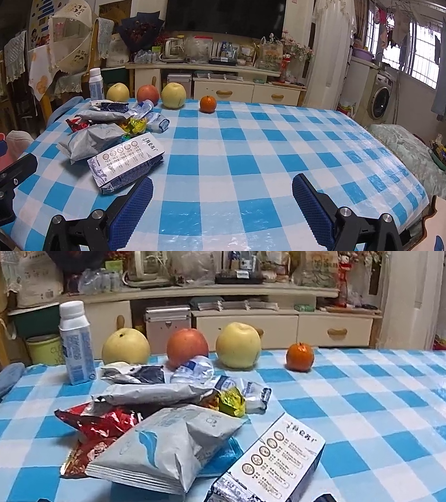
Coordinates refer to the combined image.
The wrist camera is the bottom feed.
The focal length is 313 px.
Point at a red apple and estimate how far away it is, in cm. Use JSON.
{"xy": [187, 348], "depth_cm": 50.8}
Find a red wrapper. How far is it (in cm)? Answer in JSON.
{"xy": [102, 432], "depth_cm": 33.0}
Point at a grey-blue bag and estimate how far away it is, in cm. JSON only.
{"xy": [169, 453], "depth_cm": 23.8}
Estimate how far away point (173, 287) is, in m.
1.399
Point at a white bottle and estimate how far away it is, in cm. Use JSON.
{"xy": [76, 342], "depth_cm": 47.3}
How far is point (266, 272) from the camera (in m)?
1.567
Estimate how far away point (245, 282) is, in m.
1.469
